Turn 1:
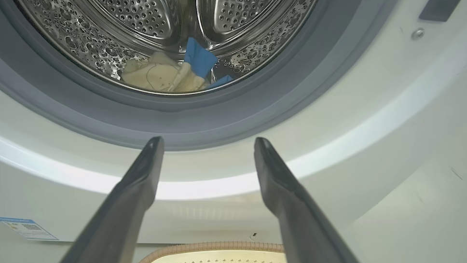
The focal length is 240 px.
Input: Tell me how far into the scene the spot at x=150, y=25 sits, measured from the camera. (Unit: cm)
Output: 48.7cm
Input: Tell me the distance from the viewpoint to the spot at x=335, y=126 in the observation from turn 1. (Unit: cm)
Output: 24.7cm
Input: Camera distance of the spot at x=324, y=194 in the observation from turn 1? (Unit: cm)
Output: 33.0cm
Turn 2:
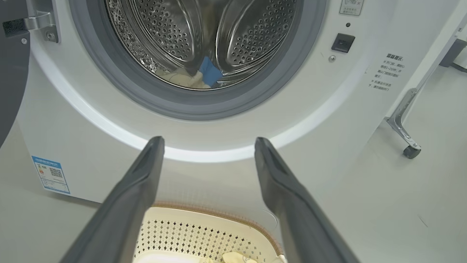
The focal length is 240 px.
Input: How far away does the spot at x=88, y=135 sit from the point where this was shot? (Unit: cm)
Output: 38.2cm
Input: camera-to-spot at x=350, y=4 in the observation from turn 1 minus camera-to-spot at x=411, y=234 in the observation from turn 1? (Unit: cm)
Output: -39.5cm
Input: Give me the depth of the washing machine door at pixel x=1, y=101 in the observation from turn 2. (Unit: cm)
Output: 25.3cm
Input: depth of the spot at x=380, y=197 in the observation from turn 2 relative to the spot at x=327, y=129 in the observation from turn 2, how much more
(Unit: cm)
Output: 43.0cm
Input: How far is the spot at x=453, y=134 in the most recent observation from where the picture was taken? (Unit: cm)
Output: 124.4cm
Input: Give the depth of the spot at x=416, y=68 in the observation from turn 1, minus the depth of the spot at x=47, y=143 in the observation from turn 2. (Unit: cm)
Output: -20.3cm
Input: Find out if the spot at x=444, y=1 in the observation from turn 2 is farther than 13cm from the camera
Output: yes
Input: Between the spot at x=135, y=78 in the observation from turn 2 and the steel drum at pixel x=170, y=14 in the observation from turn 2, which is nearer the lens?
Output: the spot at x=135, y=78 in the observation from turn 2
